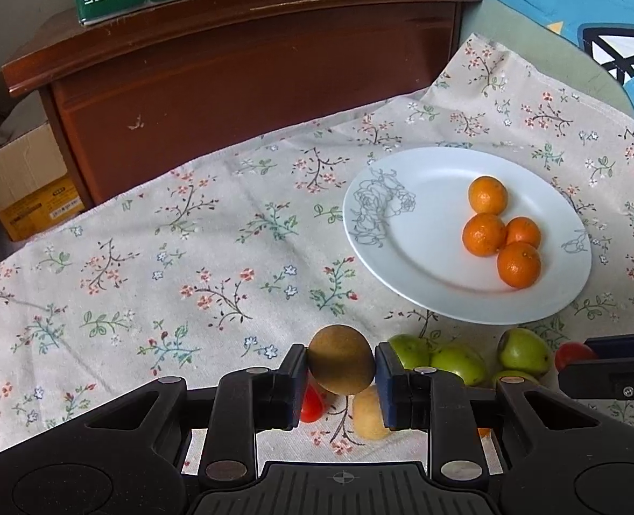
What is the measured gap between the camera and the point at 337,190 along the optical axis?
347 millimetres

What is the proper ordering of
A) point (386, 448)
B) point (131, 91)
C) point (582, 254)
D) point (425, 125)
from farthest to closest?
point (425, 125) > point (131, 91) > point (582, 254) > point (386, 448)

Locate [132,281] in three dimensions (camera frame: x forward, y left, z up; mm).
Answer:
(284, 141, -18)

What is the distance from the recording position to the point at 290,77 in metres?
0.36

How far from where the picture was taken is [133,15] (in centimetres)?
23.9

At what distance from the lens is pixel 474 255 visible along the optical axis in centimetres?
27.6

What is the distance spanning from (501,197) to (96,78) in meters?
0.34

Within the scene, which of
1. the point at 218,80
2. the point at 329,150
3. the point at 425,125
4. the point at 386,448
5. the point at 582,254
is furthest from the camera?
the point at 425,125

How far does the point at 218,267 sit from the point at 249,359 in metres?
0.08

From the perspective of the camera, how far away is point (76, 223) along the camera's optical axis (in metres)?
0.32

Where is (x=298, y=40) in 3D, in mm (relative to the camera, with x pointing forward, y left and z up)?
(337, 20, 202)

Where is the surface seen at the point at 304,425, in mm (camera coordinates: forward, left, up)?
(210, 8, -93)

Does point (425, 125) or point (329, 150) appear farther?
point (425, 125)

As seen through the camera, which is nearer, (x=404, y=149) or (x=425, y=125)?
(x=404, y=149)

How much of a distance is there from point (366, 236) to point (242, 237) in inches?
3.73

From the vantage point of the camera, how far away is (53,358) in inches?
9.25

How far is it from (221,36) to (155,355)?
0.26 metres

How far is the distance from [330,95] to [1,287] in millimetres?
374

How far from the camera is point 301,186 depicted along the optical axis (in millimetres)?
353

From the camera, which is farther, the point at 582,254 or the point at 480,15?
the point at 480,15

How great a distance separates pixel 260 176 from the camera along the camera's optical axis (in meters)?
0.35

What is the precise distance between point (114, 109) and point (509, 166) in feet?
1.19

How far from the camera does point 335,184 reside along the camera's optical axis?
352mm
